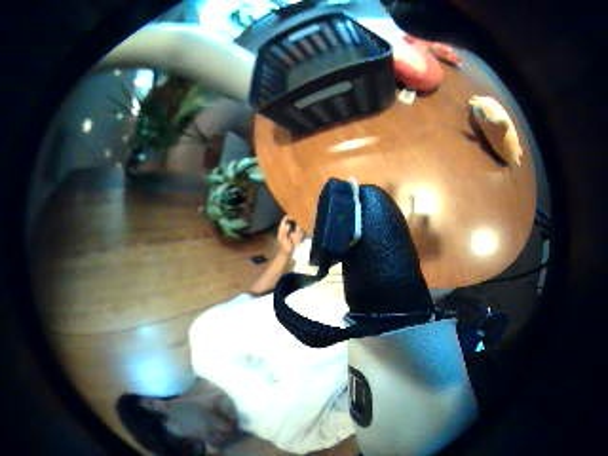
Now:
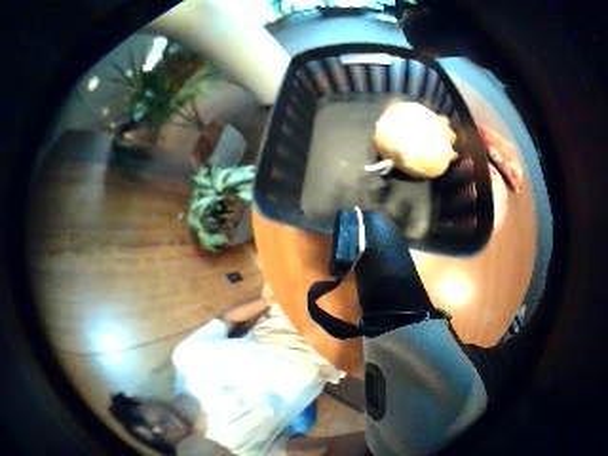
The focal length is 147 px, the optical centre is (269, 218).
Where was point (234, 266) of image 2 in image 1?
[258, 251]
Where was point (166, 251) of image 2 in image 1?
[190, 243]
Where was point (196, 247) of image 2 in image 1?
[219, 238]
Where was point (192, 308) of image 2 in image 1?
[220, 286]
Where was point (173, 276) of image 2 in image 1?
[199, 261]
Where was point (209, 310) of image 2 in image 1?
[237, 287]
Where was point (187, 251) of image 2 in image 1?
[211, 241]
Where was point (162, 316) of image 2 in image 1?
[189, 295]
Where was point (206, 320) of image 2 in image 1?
[234, 295]
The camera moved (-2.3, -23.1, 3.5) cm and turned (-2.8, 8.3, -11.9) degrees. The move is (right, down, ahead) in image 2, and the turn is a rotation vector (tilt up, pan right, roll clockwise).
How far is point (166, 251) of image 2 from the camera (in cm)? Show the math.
Same point in image 1: (190, 243)
Lens distortion: too large to triangulate
Depth by eye ≈ 87.8 cm
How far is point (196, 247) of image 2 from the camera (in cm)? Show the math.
Same point in image 1: (219, 238)
Lens distortion: too large to triangulate
Depth by eye ≈ 108.4 cm
